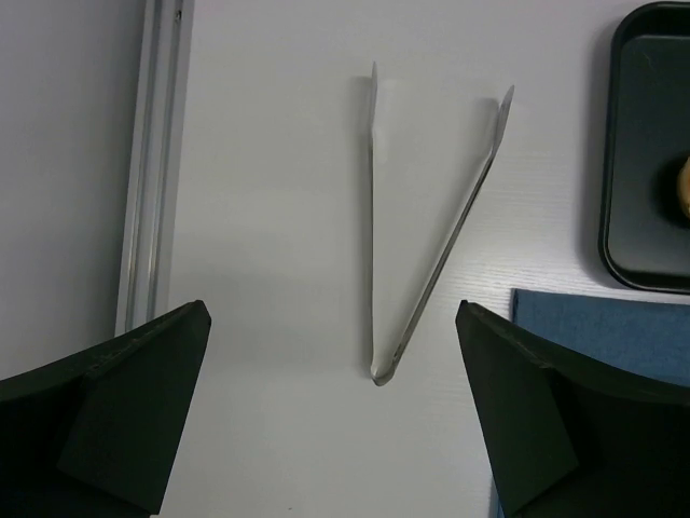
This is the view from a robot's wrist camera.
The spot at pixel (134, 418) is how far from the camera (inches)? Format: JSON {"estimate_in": 3.9}
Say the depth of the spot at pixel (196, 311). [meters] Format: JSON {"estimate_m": 0.140}
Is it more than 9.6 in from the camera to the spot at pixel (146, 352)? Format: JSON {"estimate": false}
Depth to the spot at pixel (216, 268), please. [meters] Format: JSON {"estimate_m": 0.385}
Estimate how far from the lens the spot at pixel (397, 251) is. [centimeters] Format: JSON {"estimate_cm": 37.3}
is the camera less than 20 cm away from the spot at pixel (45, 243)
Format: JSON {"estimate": false}
